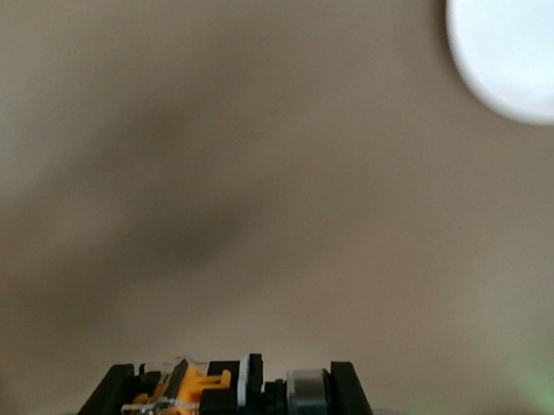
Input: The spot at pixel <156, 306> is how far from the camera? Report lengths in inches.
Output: 16.2 inches
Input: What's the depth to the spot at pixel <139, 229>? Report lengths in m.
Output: 0.368 metres
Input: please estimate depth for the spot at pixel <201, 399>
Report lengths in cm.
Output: 13.3 centimetres
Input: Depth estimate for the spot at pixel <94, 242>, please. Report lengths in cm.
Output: 37.1 centimetres
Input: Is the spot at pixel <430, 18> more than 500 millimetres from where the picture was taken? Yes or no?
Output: no
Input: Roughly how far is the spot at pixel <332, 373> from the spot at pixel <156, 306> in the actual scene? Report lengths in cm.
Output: 29.9 centimetres
